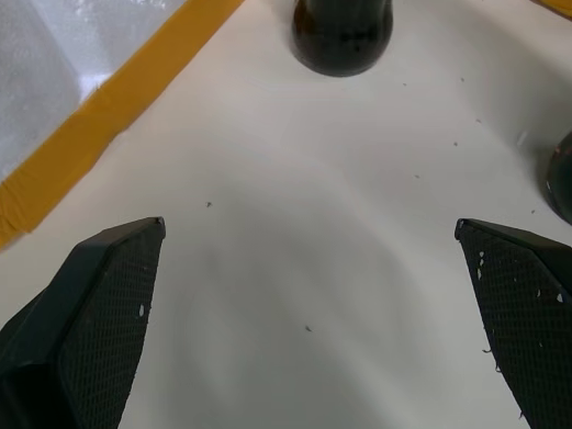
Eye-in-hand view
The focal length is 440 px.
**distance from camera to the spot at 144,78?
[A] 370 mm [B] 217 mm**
B

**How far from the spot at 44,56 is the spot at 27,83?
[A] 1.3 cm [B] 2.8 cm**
A

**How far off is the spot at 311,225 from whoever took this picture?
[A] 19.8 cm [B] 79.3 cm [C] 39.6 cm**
A

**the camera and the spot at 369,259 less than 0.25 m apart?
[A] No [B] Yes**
B

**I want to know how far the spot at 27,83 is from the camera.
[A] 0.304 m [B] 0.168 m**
B

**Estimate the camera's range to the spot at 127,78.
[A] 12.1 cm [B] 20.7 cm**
B

